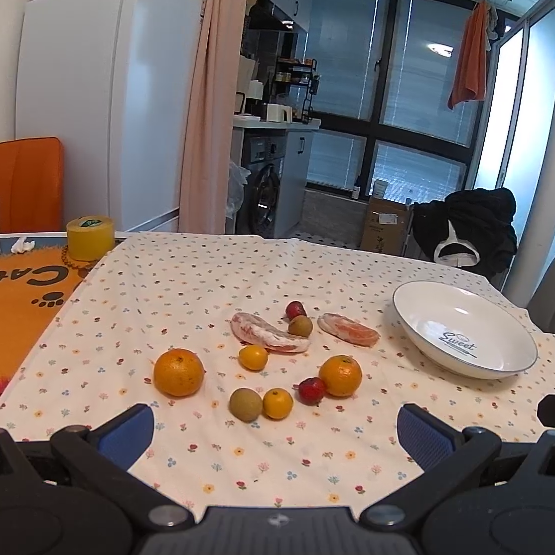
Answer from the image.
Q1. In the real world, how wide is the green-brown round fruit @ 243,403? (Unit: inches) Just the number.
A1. 1.1

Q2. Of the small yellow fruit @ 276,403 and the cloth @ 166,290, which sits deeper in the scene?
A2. cloth

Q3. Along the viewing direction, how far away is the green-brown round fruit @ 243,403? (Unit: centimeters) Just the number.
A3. 29.2

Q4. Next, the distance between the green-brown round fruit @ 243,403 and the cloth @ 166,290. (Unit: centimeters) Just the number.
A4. 23.4

